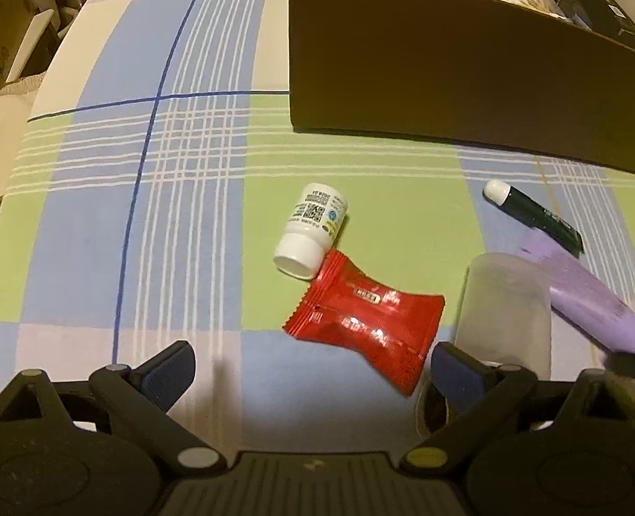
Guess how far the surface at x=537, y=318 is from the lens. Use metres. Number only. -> 0.181
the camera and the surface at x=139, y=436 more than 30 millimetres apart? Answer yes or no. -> Yes.
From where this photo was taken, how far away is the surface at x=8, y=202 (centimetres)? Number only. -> 22.3
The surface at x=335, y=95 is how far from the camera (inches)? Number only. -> 8.7
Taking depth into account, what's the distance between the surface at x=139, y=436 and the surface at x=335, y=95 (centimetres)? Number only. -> 20.9
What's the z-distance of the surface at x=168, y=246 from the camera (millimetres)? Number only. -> 218
